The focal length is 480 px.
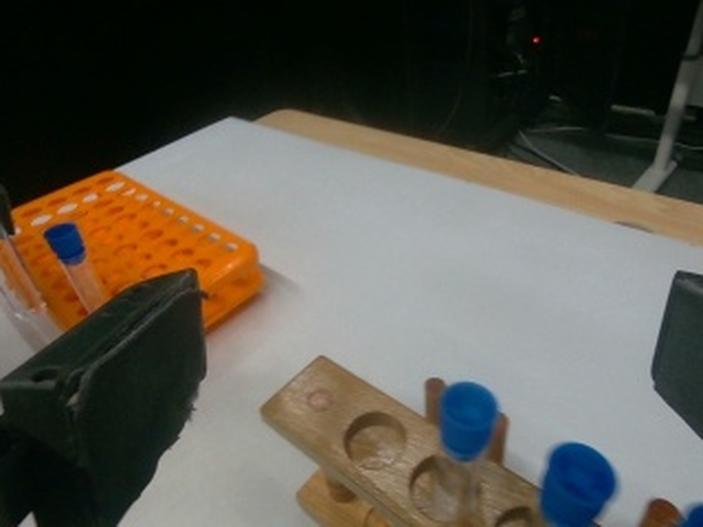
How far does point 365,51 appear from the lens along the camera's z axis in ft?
5.413

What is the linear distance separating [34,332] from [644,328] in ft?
1.433

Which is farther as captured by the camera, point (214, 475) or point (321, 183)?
point (321, 183)

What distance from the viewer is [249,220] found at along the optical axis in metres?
0.471

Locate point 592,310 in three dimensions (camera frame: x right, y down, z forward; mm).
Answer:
(164, 32, 315)

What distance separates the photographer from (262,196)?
504mm

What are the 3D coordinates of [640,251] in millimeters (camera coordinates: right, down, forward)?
(223, -9, 355)

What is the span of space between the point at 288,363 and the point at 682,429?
0.754 ft

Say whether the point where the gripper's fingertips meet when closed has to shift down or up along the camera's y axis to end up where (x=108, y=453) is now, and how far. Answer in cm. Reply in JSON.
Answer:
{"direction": "down", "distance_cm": 1.8}

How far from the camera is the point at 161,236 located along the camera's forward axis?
1.243ft

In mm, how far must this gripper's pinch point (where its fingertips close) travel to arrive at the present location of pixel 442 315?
228

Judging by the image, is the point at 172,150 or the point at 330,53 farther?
the point at 330,53

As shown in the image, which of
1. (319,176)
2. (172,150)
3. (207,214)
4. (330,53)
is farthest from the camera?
(330,53)

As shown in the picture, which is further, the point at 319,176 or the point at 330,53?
the point at 330,53

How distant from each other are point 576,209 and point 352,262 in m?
0.224

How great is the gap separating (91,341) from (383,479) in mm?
120

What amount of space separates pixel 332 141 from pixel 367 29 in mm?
1145

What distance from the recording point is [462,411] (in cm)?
13.1

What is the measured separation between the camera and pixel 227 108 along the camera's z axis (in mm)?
1461

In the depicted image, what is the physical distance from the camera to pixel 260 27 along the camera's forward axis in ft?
4.840

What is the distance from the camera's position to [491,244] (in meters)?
0.387

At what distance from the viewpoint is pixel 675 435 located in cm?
23.8

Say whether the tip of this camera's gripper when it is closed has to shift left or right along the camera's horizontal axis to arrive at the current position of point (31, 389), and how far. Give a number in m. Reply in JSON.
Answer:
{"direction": "left", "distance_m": 0.052}

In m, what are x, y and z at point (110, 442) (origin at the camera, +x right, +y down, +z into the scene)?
(-0.031, 0.023, 0.063)

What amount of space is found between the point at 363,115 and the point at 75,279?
164.7 cm

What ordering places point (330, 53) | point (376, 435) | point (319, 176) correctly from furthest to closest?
1. point (330, 53)
2. point (319, 176)
3. point (376, 435)

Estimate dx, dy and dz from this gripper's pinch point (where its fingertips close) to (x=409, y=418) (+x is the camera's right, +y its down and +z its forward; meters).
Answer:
(0.006, 0.051, 0.063)
